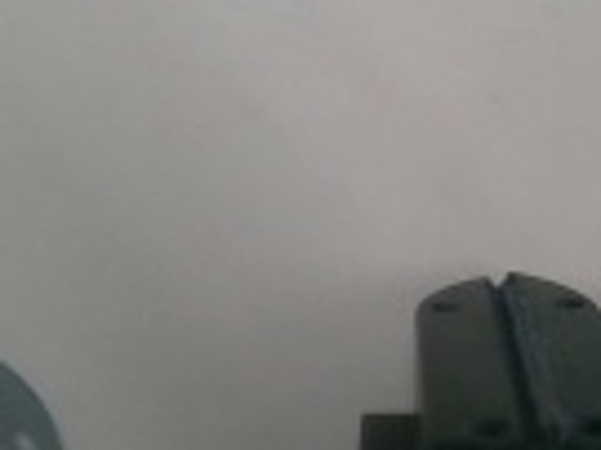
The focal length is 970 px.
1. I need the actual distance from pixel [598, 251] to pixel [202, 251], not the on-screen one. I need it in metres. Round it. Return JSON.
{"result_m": 0.05}
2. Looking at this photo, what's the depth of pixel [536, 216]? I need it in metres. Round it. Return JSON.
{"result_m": 0.11}
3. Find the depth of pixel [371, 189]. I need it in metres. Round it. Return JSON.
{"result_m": 0.11}
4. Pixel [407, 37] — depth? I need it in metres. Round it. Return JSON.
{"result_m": 0.11}
